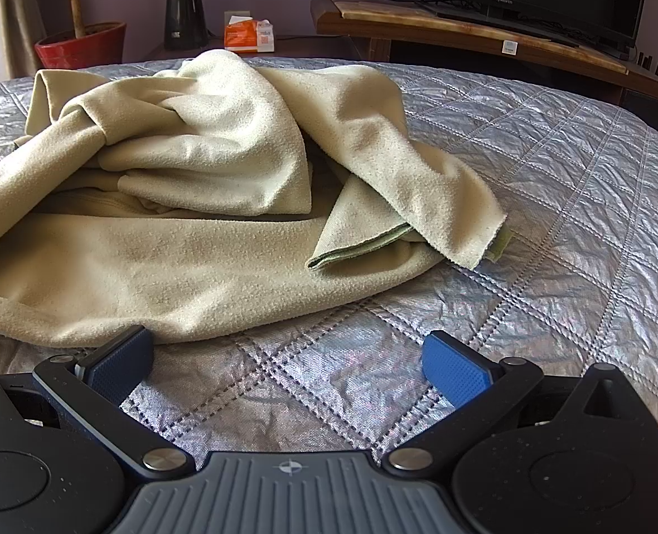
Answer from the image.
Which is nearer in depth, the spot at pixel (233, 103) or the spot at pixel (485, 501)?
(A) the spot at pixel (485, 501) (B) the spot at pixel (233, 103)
A
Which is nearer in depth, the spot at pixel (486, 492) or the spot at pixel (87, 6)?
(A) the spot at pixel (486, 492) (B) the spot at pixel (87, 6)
A
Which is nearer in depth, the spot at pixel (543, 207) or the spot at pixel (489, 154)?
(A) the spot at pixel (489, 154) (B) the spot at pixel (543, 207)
B
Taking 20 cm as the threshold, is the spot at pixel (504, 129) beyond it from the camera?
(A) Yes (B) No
A
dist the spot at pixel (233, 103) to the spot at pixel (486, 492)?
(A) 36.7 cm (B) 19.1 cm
B
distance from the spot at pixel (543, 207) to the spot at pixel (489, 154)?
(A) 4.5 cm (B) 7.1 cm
B
